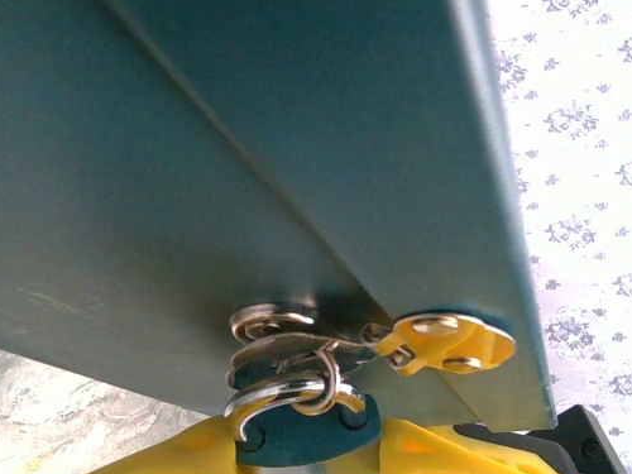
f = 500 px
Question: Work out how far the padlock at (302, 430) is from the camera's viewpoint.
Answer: Its depth is about 0.079 metres.

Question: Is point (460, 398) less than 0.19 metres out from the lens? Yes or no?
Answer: Yes

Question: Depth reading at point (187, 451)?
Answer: It's roughly 0.074 metres from the lens.

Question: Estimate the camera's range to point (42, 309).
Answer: 0.075 metres.

